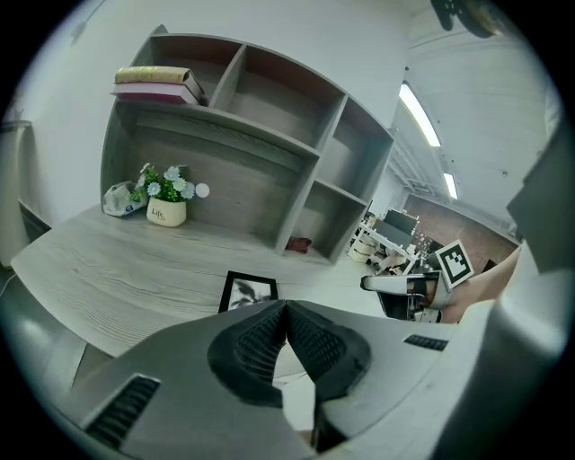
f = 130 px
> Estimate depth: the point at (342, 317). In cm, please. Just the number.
6.5
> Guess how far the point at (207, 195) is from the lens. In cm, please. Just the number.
42.9
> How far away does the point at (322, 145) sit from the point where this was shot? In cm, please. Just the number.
34.3
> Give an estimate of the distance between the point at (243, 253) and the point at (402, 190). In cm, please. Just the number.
603.6
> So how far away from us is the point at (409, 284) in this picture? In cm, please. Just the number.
16.1
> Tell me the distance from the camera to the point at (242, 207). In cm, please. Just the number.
48.0
